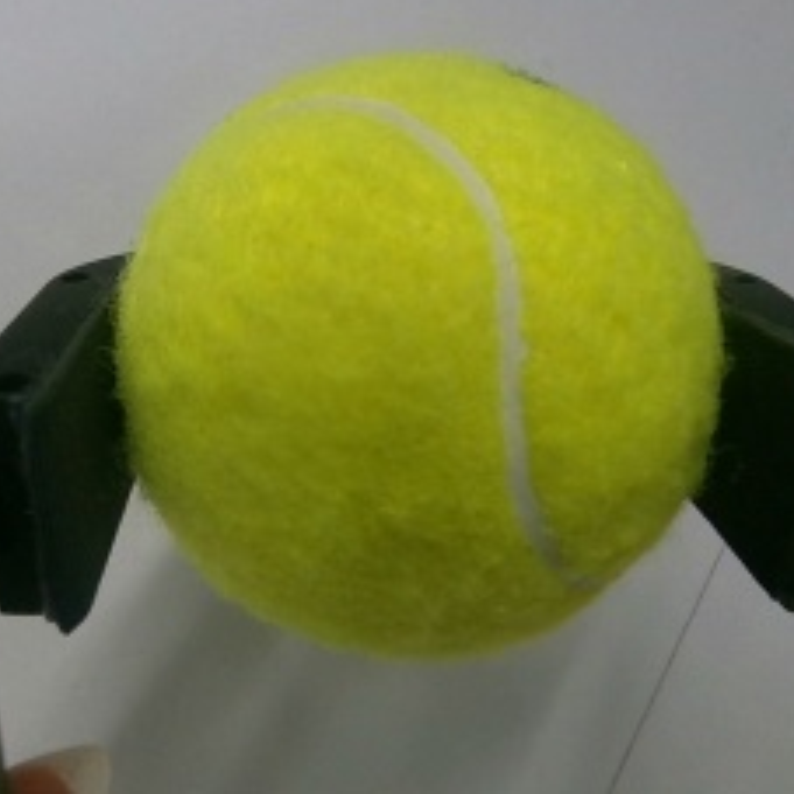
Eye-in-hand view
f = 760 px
**Give the depth of the tennis ball @ [417, 327] relative to the camera.**
Around 72 millimeters.

**100 millimeters of clearance, enough for the tennis ball @ [417, 327]?**
yes

